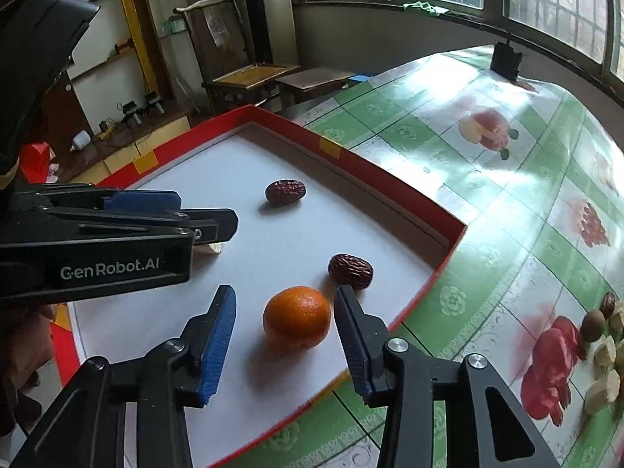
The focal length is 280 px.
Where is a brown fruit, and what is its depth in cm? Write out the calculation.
Pixel: (348, 270)
Endpoints: (328, 264), (372, 277)
Span in pixels = sqrt((372 - 328)^2 + (277 - 264)^2) = 46 px
Actual span: about 2.8 cm
Depth = focal length * actual span / span in pixels = 280 * 2.8 / 46 = 17.0 cm
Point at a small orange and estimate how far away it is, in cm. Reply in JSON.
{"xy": [296, 316], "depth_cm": 11.7}
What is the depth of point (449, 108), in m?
0.280
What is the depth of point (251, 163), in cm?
26.3
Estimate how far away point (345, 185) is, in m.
0.230
